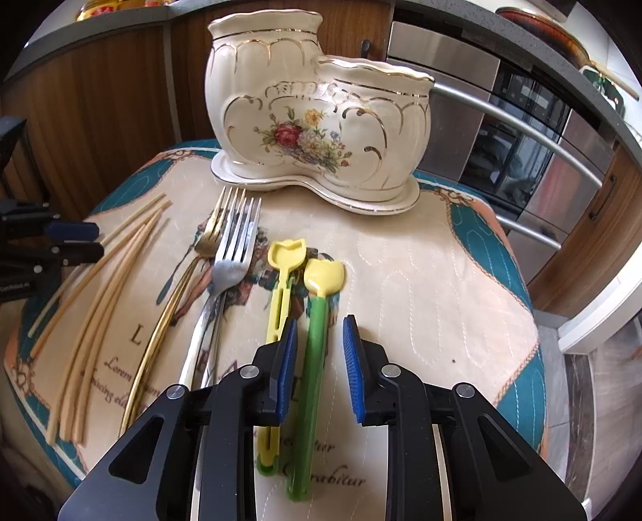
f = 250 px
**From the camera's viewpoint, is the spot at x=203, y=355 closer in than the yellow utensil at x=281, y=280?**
yes

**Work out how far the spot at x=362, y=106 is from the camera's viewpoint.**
It's 12 centimetres away.

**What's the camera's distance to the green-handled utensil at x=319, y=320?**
Somewhere near 13 centimetres.

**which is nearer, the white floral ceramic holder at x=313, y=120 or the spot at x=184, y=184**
It's the white floral ceramic holder at x=313, y=120.

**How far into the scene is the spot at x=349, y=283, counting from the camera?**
About 15 centimetres from the camera.

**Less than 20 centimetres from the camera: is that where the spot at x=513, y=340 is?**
yes

